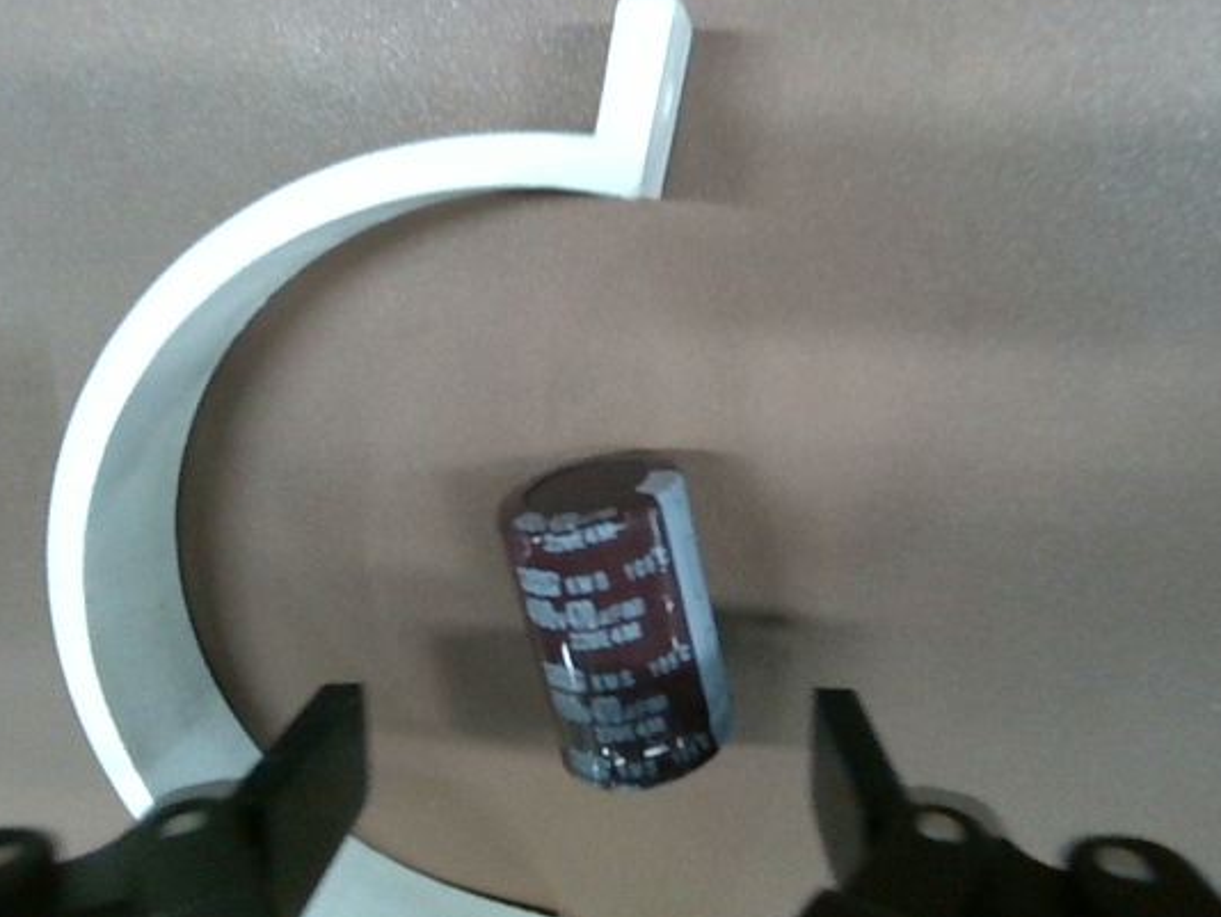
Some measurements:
Judging from the image, the dark maroon cylindrical capacitor located at (x=618, y=620) is about 0.052 metres long.
The dark maroon cylindrical capacitor located at (x=618, y=620) is approximately 0.029 metres in width.
Of the dark maroon cylindrical capacitor located at (x=618, y=620) and the curved white plastic clip located at (x=158, y=474), the lower depth value goes to the dark maroon cylindrical capacitor.
The distance from the curved white plastic clip located at (x=158, y=474) to the dark maroon cylindrical capacitor located at (x=618, y=620) is 0.086 metres.
